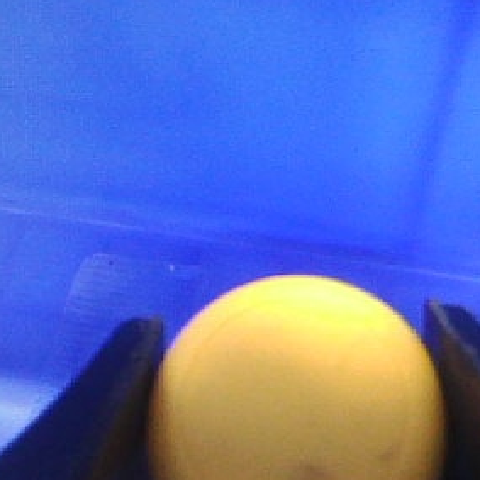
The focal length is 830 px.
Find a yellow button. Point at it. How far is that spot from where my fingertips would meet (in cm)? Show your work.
Where the fingertips would meet: at (299, 381), depth ≈ 11.7 cm
Yellow button: at (295, 424), depth ≈ 9.5 cm
Ahead = object depth - fingertip depth = 9.5 - 11.7 = -2.2 cm
Right of the fingertips ≈ -0.1 cm
Down from the fingertips ≈ -0.1 cm
Distance = √(ahead² + right² + down²) = √((-2.2)² + (-0.1)² + (-0.1)²) = 2.2 cm
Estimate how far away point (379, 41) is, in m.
0.122
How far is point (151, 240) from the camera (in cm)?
18.7
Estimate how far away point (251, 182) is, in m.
0.178
